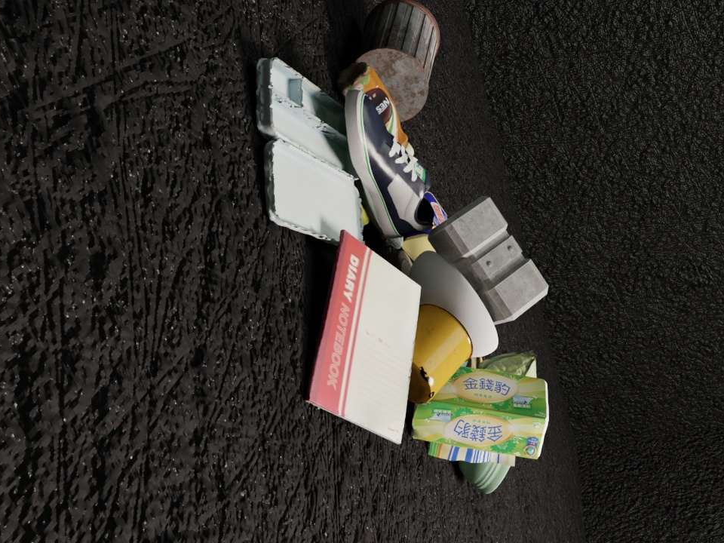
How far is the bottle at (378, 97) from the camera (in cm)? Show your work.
Endpoints: (337, 82), (413, 150)
Actual span ≈ 15.4 cm
Apparent span = sqrt((413 - 337)^2 + (150 - 82)^2) = 102 px
Focal length ≈ 690 px
Depth = focal length * actual span / apparent span = 690 * 15.4 / 102 = 104.2 cm
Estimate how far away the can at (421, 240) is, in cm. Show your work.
Endpoints: (439, 203), (411, 262)
Actual span ≈ 10.9 cm
Apparent span = sqrt((439 - 411)^2 + (262 - 203)^2) = 65 px
Depth = focal length * actual span / apparent span = 690 * 10.9 / 65 = 115.7 cm
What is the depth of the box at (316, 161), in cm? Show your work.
Endpoints: (298, 72), (319, 239)
Actual span ≈ 19.6 cm
Apparent span = sqrt((319 - 298)^2 + (239 - 72)^2) = 168 px
Depth = focal length * actual span / apparent span = 690 * 19.6 / 168 = 80.5 cm
